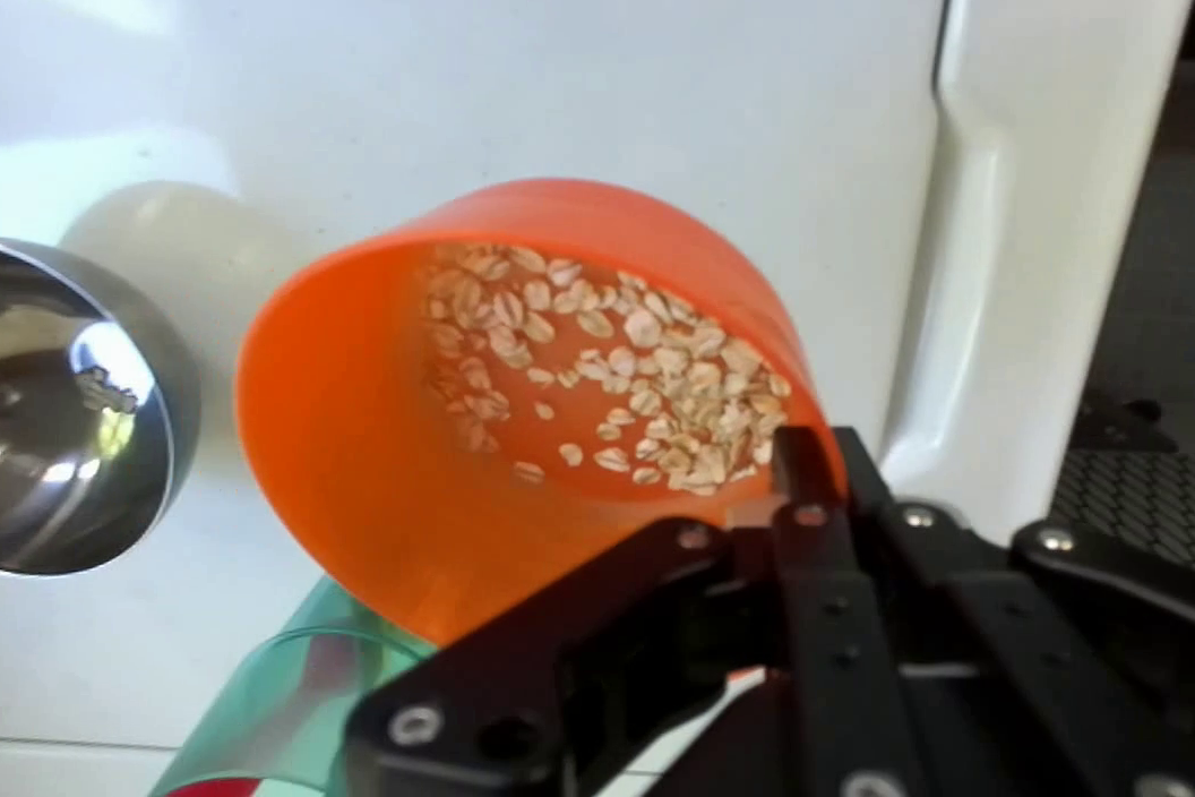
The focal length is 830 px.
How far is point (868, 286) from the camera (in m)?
0.324
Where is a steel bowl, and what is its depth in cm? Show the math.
Location: (62, 368)
Edges: (64, 253), (64, 573)
Size in pixels = 573 - 253 = 320 px
Physical size: about 11.3 cm
Depth = focal length * physical size / size in pixels = 830 * 11.3 / 320 = 29.3 cm
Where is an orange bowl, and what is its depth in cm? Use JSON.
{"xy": [435, 534], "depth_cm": 19.5}
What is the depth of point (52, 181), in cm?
30.9
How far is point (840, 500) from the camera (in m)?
0.142
